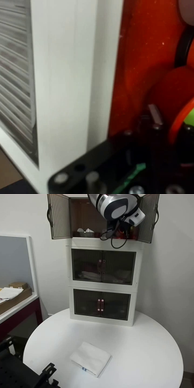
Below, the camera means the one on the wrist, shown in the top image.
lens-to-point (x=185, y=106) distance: 119 millimetres
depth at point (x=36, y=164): 192 millimetres
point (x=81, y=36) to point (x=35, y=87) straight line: 70 millimetres
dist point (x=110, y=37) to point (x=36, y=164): 144 millimetres
